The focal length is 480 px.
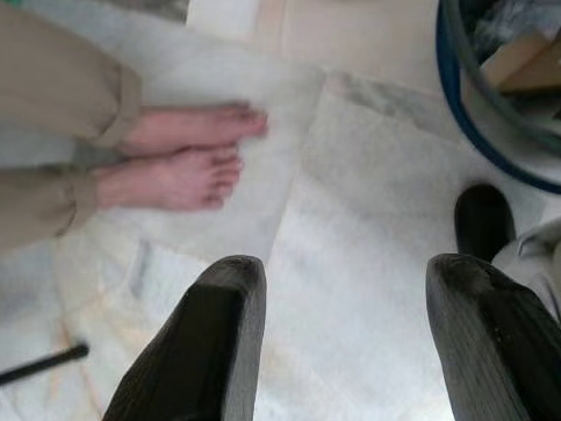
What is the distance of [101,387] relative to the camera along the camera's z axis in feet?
2.53

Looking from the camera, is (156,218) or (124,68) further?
(156,218)

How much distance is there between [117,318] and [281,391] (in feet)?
0.94

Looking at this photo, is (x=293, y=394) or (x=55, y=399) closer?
(x=293, y=394)

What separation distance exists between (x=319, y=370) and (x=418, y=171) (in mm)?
297

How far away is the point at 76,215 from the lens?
0.60m

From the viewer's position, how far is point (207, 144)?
2.136 ft

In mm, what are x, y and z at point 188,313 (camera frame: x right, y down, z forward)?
(-14, 16, 72)

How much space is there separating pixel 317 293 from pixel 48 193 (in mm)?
349

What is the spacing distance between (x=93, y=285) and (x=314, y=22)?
0.52m

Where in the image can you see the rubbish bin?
(494,130)

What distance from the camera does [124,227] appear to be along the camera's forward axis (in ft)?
2.42

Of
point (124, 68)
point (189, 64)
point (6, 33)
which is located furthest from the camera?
point (189, 64)

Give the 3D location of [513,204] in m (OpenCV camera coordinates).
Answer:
(0.291, -0.008, 0.574)

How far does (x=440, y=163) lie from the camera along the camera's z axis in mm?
599

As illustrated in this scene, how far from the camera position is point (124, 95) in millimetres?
575

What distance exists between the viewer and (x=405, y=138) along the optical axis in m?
0.61

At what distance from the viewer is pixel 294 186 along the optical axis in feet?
2.15
